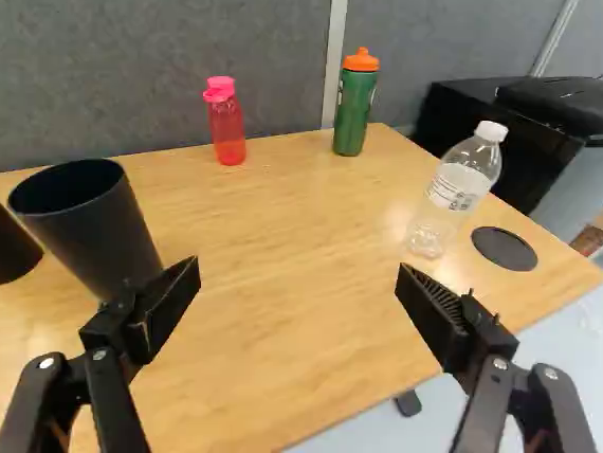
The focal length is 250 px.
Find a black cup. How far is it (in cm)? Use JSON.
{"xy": [77, 217], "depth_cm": 19.0}
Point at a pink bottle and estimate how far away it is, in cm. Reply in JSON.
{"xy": [225, 116], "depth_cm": 48.0}
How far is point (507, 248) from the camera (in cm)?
39.3
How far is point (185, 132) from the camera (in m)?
0.63
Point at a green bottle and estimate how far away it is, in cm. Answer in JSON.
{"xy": [357, 79], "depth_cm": 50.0}
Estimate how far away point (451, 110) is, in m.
0.74
